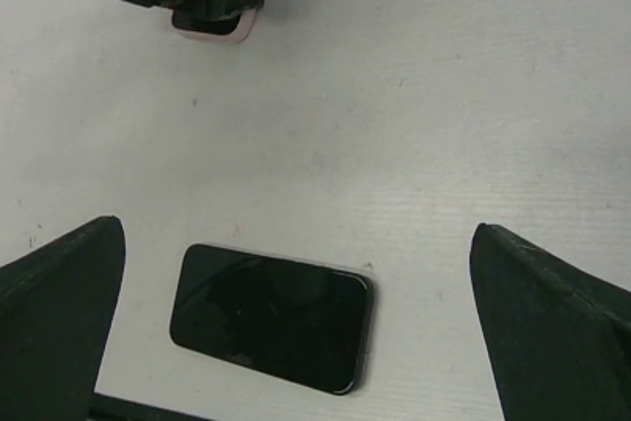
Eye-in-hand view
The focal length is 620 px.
The phone at <278, 318>, left or right of the fingertips, and how much? Roughly is fine. Reply in plain English. I need to move sideways to line up with the phone at <278, 318>, and the move is 16 millimeters left.
If we only count the gripper's forward direction, how far is the phone at <278, 318> from the fingertips? Roughly is fine. Reply in plain English. For the fingertips to be even with the phone at <278, 318>, the arm must advance 90 millimeters.
